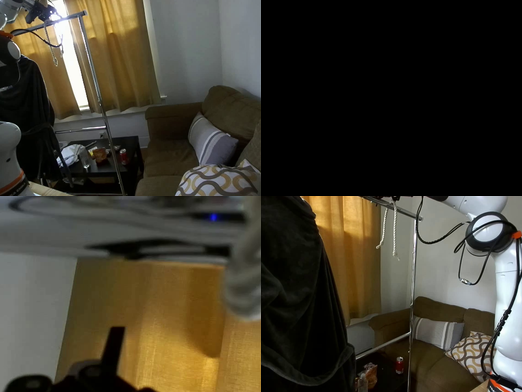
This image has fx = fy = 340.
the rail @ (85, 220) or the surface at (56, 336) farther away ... the surface at (56, 336)
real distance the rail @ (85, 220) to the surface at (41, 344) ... 123.6 cm
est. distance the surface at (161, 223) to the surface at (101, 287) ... 94.1 cm
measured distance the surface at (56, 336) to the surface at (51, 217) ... 119.9 cm
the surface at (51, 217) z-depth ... 9.3 cm
